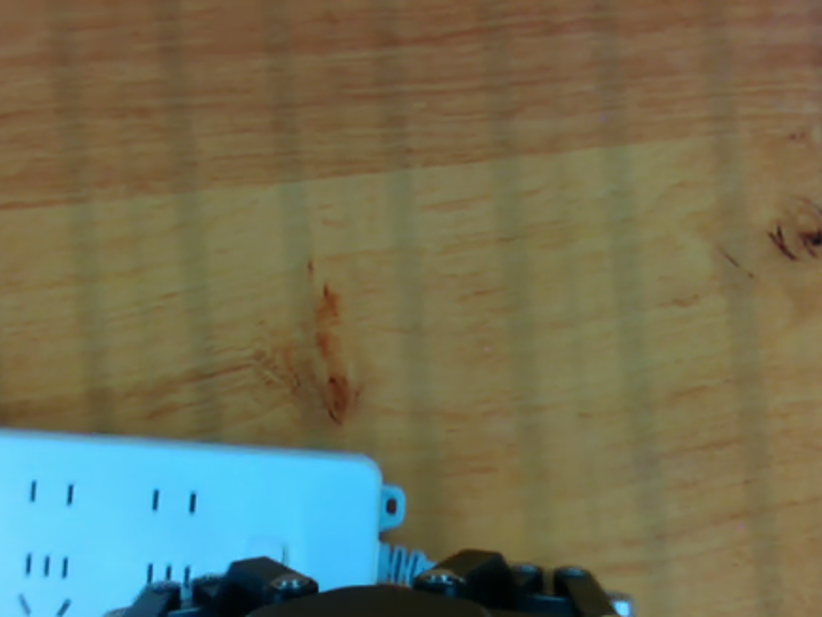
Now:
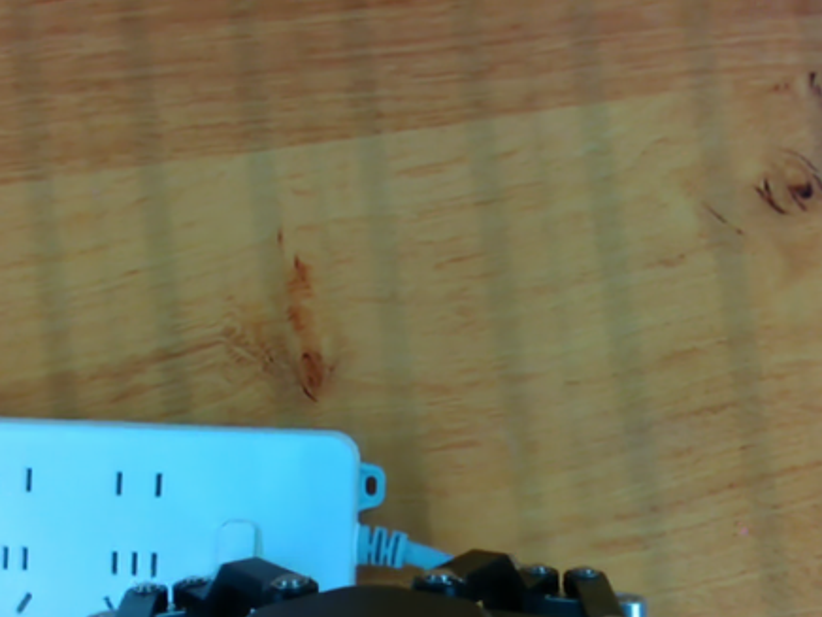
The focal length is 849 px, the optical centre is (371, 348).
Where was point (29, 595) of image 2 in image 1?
[68, 601]
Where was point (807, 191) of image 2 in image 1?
[818, 238]
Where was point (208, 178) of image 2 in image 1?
[242, 207]
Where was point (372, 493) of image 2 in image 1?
[392, 513]
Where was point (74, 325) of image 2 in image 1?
[110, 344]
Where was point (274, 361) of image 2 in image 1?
[301, 384]
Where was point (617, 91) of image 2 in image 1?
[639, 135]
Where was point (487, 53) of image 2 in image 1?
[514, 94]
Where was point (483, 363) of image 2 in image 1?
[501, 393]
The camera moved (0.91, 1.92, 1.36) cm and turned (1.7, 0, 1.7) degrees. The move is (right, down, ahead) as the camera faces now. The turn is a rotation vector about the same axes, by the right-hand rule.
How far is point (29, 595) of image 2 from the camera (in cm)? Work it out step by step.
Same point in image 1: (68, 601)
Lens distortion: small
Corrected for the turn = (68, 601) rotated by (-1.7, 0, -1.7) degrees = (73, 638)
Shift in x = 73 − 29 = 44 px
Pixels from centre = 73 − 371 = -298 px
Depth = (focal length × move right − pixels from centre × move ahead) / shift = (849 × 0.91 − (-298) × 1.36) / 44 = (772.59 − (-405.28)) / 44 = 1177.87 / 44 = 26.8 cm
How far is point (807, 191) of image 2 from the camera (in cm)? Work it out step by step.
Same point in image 1: (818, 238)
Lens distortion: small
Corrected for the turn = (818, 238) rotated by (-1.7, 0, -1.7) degrees = (813, 250)
Shift in y = 250 − 191 = 59 px
Pixels from centre = 250 − 348 = -98 px
Depth = (focal length × move down − pixels from centre × move ahead) / shift = (849 × 1.92 − (-98) × 1.36) / 59 = (1630.08 − (-133.28)) / 59 = 1763.36 / 59 = 29.9 cm
